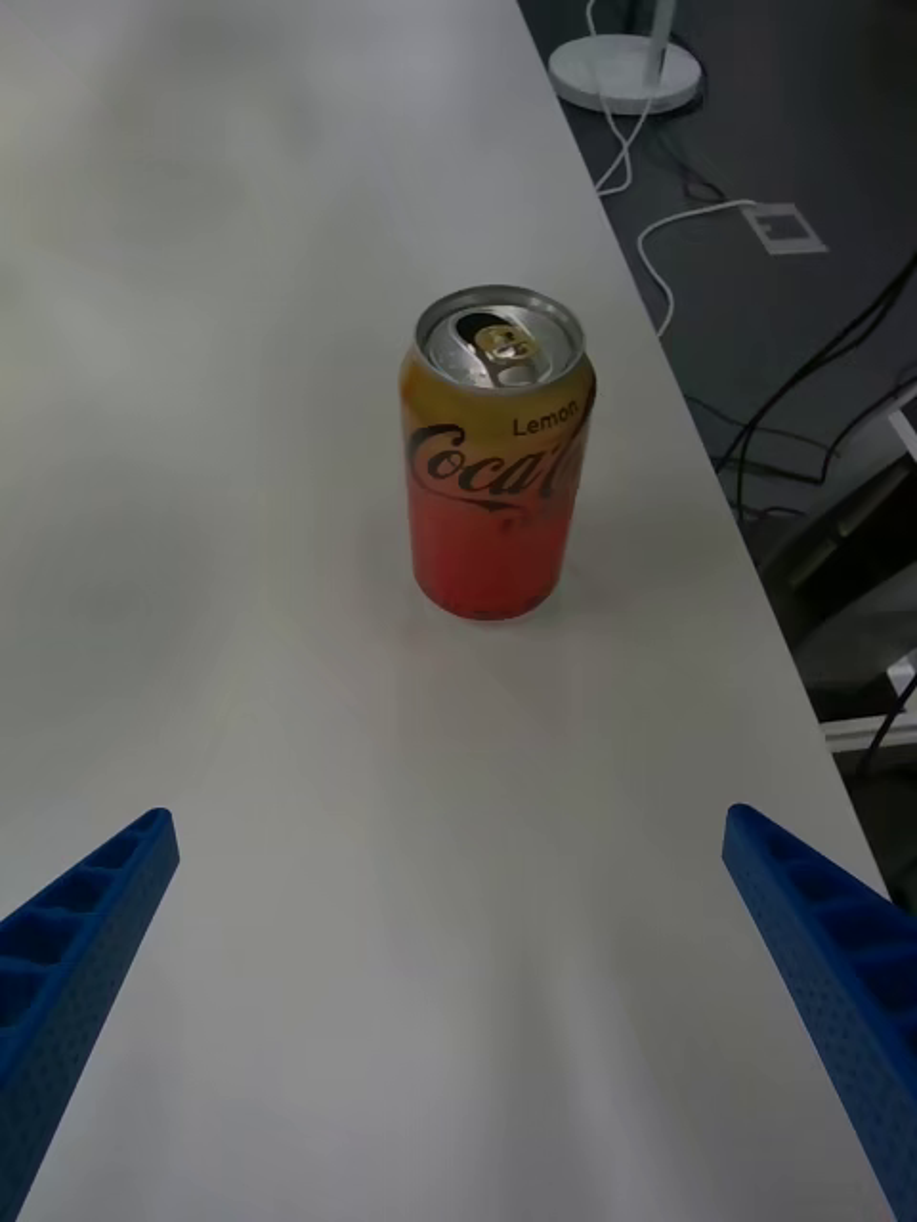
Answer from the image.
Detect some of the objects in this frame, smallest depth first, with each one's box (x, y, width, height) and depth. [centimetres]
red yellow soda can: [401, 286, 195, 333]; 22.9 cm
black cable: [728, 500, 78, 21]; 135.6 cm
black cable: [711, 456, 112, 31]; 142.1 cm
black cable: [650, 34, 80, 170]; 192.2 cm
white cable: [585, 0, 68, 195]; 204.9 cm
white round lamp base: [548, 34, 153, 81]; 218.8 cm
black cable: [623, 0, 17, 34]; 234.3 cm

